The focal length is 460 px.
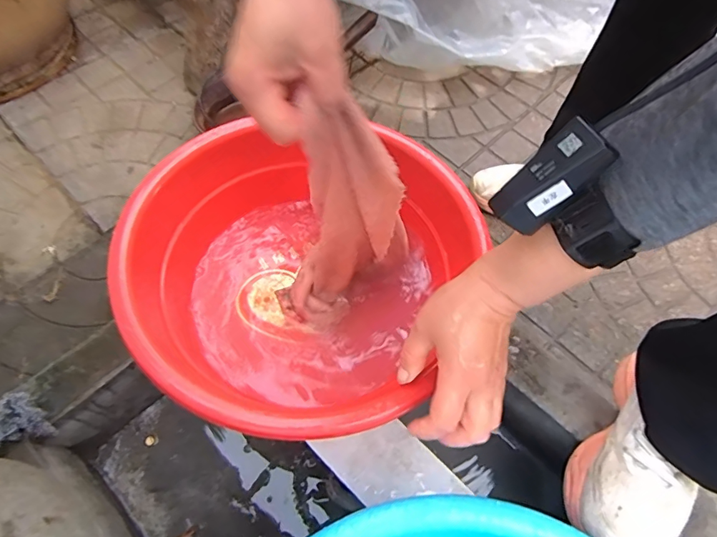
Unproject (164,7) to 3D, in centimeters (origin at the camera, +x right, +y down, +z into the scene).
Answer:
(-43.9, -59.1, 103.2)

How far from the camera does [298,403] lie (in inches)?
17.59

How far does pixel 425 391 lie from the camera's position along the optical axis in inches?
14.15

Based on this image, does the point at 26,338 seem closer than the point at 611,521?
No

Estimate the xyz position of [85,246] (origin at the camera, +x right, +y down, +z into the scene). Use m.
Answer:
(-0.447, -0.036, 0.746)

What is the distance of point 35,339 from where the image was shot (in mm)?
672

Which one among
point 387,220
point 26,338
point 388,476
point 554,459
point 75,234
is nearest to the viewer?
point 387,220

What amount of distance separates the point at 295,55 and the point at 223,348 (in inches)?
12.54

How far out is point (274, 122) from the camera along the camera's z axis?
0.928 feet

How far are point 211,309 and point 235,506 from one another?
238 mm

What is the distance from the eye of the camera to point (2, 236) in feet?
2.472

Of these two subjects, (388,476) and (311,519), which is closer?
(388,476)

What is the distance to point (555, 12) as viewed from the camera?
1012mm

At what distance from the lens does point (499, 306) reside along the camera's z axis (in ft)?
1.077

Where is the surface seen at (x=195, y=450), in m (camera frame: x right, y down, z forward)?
(-0.203, 0.227, 0.568)

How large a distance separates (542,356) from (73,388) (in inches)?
20.10

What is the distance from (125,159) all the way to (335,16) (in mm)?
691

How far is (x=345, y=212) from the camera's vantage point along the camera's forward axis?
0.386 meters

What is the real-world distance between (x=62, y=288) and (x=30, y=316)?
0.197ft

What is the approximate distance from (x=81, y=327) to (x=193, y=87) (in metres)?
0.506

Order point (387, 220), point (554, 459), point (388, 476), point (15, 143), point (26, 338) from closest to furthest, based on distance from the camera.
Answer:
1. point (387, 220)
2. point (388, 476)
3. point (554, 459)
4. point (26, 338)
5. point (15, 143)

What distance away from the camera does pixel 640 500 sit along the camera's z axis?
1.318 feet
